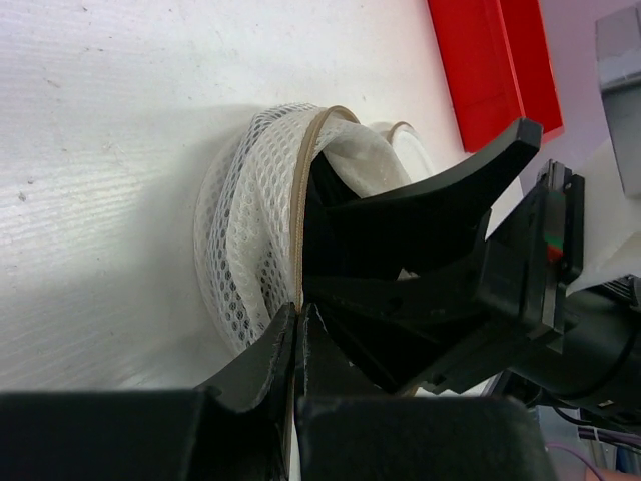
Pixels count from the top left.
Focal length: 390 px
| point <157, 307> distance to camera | 7.0 inches |
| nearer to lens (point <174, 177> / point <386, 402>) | Point <386, 402> |
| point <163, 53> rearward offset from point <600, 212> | 2.7 inches |
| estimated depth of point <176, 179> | 7.6 inches |
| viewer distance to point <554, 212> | 5.1 inches |
